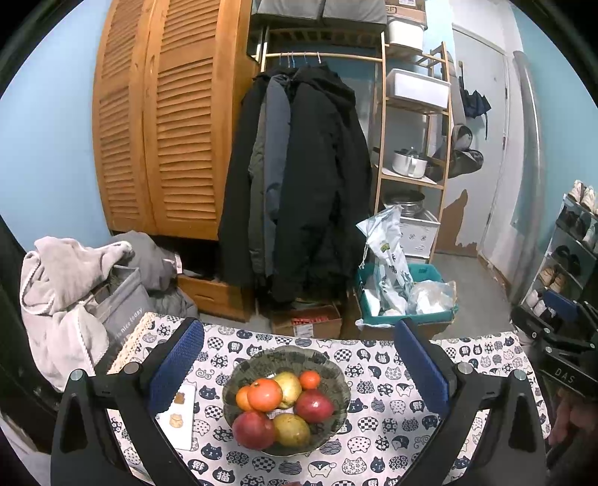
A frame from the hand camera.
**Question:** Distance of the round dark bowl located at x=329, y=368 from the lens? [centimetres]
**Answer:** ~46.4 centimetres

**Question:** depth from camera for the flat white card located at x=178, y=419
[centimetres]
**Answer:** ~32.6 centimetres

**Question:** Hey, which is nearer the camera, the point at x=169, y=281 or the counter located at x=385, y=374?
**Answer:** The counter located at x=385, y=374

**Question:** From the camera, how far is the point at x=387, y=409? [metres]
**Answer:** ~0.367 metres

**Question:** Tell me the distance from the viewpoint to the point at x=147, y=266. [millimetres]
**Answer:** ~729 millimetres

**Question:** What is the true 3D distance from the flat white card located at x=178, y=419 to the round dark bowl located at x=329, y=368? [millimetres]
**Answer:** ~349 millimetres

